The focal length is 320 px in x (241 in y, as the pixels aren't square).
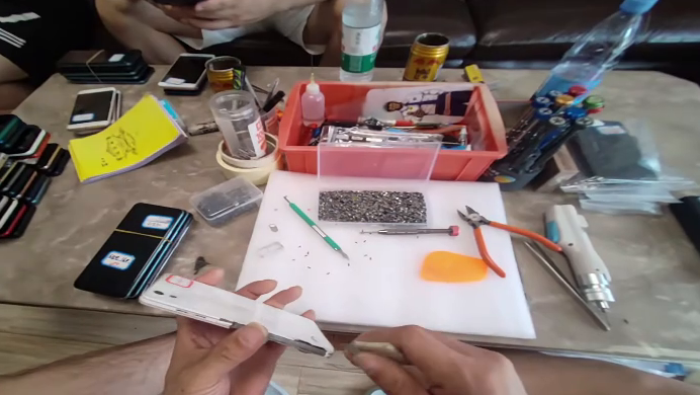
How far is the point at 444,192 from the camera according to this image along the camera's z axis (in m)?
0.503

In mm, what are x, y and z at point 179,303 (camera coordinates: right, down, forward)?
(-117, 95, 189)

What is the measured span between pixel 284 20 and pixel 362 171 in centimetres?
96.2

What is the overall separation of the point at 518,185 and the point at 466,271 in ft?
0.743

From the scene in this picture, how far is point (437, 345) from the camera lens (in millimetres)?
199

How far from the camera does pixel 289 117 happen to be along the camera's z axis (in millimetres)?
535

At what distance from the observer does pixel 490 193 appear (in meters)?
0.517

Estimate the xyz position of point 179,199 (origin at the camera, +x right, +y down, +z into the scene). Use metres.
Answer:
(-0.288, 0.003, 0.506)

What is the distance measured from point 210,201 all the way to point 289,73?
51.1 centimetres

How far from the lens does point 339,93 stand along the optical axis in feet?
1.984

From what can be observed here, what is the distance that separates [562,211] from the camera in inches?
19.65

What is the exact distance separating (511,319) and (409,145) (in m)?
0.339

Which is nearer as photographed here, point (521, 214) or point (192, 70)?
point (521, 214)

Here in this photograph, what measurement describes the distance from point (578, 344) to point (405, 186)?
0.339 metres

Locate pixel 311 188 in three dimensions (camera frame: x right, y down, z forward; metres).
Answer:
(-0.062, -0.016, 0.495)

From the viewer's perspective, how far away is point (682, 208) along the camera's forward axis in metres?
0.550

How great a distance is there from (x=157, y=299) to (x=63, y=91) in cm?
94.6

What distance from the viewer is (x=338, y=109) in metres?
0.619

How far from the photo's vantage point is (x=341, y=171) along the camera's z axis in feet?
1.731
